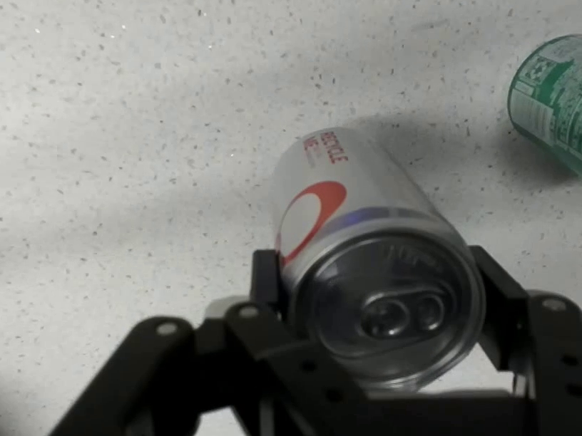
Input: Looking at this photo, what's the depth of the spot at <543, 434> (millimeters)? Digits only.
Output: 77
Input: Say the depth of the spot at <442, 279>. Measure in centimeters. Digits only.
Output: 14.5
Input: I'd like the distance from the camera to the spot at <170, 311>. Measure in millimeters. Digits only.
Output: 329
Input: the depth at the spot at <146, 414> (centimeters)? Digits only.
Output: 9.7
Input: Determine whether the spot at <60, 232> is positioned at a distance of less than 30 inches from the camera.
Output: Yes
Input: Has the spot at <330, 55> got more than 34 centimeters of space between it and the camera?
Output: No
